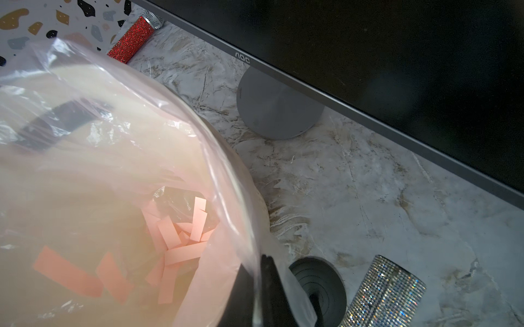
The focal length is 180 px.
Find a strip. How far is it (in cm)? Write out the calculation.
Pixel: (164, 224)
Edge pixels: (162, 219), (175, 246)
Apparent size = √((175 − 162)² + (246 − 219)²) = 30 px
True size ≈ 4.9 cm
Distance = focal length × true size ÷ apparent size = 180 × 4.9 ÷ 30 = 29.4 cm
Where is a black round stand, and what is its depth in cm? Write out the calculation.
Pixel: (277, 111)
Edge pixels: (237, 91), (308, 128)
Apparent size = √((308 − 237)² + (128 − 91)²) = 80 px
True size ≈ 18.3 cm
Distance = focal length × true size ÷ apparent size = 180 × 18.3 ÷ 80 = 41.2 cm
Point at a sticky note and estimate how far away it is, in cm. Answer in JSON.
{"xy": [50, 265], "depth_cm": 19.0}
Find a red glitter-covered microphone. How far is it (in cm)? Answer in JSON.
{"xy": [150, 22], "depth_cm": 48.6}
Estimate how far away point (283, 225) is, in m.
0.365
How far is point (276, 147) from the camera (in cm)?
39.6
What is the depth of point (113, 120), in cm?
15.6
